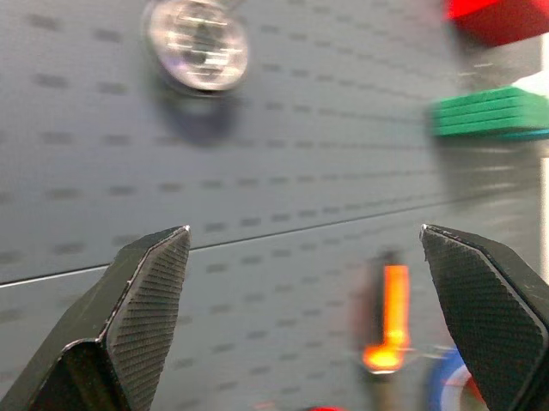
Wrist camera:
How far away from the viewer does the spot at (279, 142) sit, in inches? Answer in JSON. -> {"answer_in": 9}
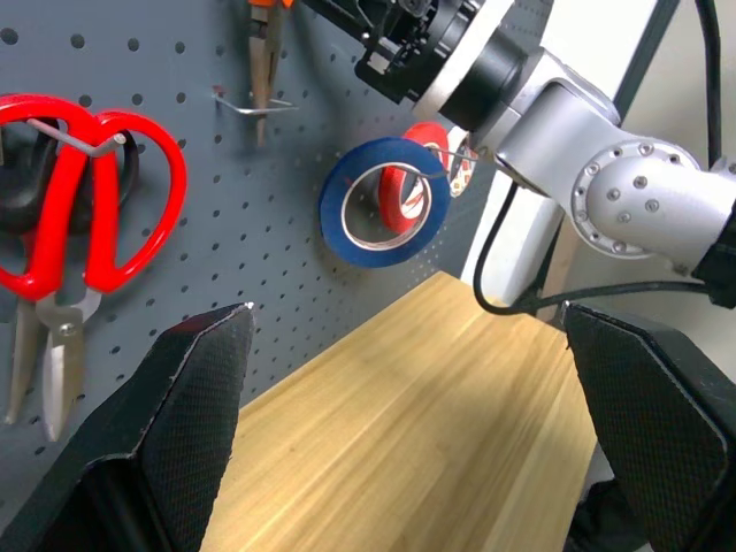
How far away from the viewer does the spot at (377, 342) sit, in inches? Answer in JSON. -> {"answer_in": 19}
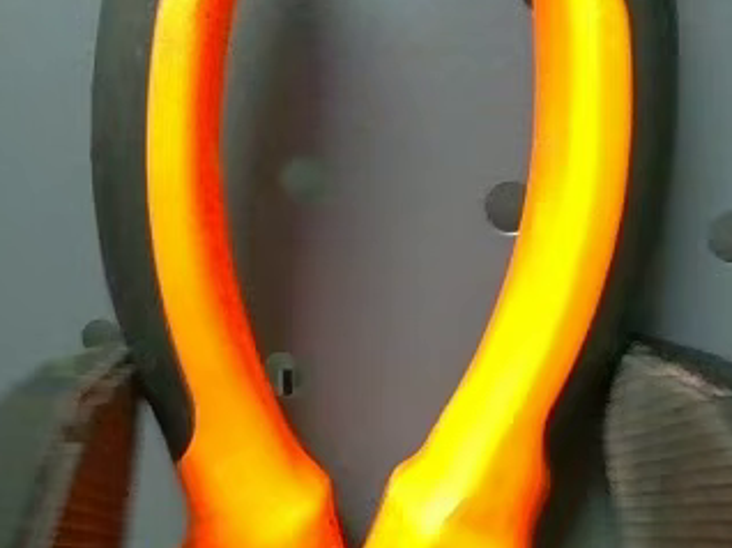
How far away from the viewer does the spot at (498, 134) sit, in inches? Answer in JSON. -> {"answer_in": 4}
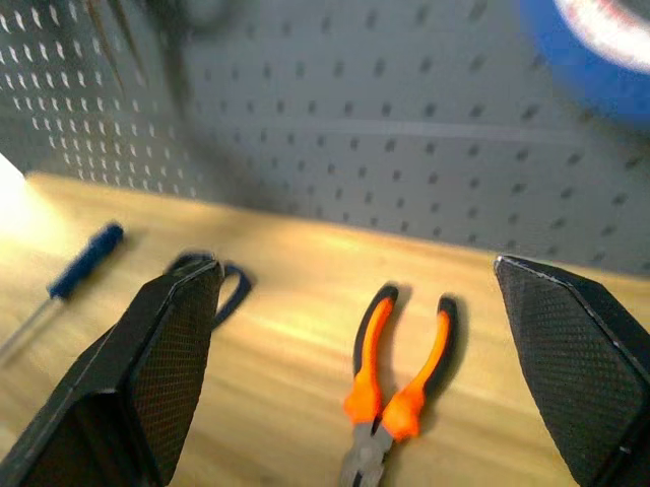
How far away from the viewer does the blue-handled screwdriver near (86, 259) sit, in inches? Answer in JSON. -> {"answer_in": 15}
